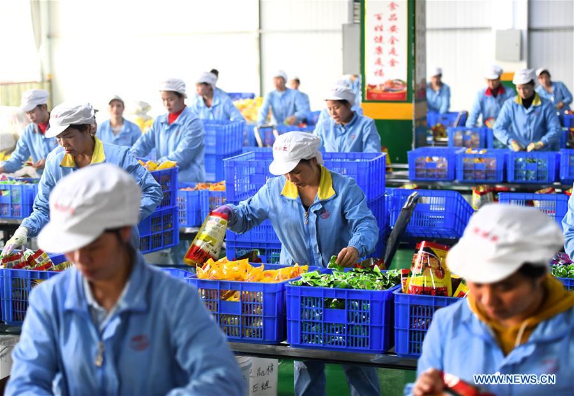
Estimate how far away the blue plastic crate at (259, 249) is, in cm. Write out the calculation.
Endpoints: (225, 251), (280, 253)
Physical span ≈ 33.1 cm
Span in pixels = √((280 − 225)² + (253 − 251)²) = 55 px
Focal length ≈ 830 px
Depth = focal length × physical span ÷ span in pixels = 830 × 33.1 ÷ 55 = 499.5 cm
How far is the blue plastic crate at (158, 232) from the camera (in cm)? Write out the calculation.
Endpoints: (158, 208), (158, 250)
Physical span ≈ 28.8 cm
Span in pixels = 250 − 208 = 42 px
Depth = focal length × physical span ÷ span in pixels = 830 × 28.8 ÷ 42 = 569.1 cm
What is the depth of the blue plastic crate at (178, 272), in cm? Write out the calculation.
Endpoints: (160, 267), (191, 276)
Physical span ≈ 14.1 cm
Span in pixels = √((191 − 160)² + (276 − 267)²) = 32 px
Depth = focal length × physical span ÷ span in pixels = 830 × 14.1 ÷ 32 = 365.7 cm
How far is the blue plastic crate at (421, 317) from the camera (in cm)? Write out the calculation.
Endpoints: (416, 294), (416, 357)
Physical span ≈ 24.4 cm
Span in pixels = 357 − 294 = 63 px
Depth = focal length × physical span ÷ span in pixels = 830 × 24.4 ÷ 63 = 321.5 cm
